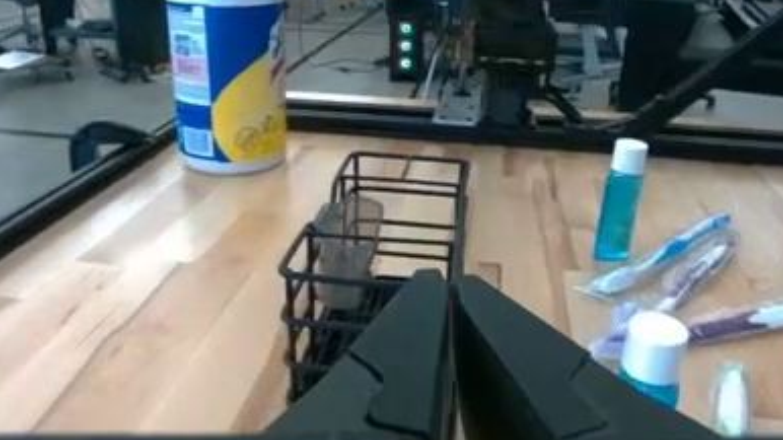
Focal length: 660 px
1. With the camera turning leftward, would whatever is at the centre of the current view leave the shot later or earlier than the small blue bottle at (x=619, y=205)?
later
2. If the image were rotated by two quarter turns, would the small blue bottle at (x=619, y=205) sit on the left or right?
left
